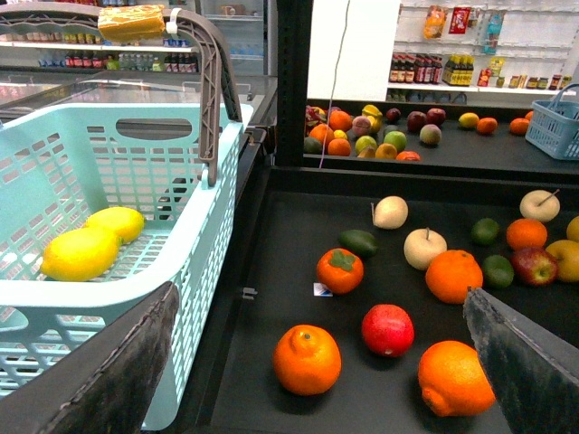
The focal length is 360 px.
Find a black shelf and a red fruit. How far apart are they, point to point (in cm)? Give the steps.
Black shelf: at (272, 271), depth ≈ 73.2 cm
Red fruit: at (386, 329), depth ≈ 53.8 cm
Difference in the image plane ≈ 18.9 cm
Depth difference = 73.2 − 53.8 = 19.4 cm
Distance = √(difference in the image plane² + depth difference²) = √(18.9² + 19.4²) = 27.1 cm
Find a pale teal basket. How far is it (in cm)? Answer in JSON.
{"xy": [195, 235], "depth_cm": 21.9}
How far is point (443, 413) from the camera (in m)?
0.463
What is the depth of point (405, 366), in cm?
54.5
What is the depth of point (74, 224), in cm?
50.4
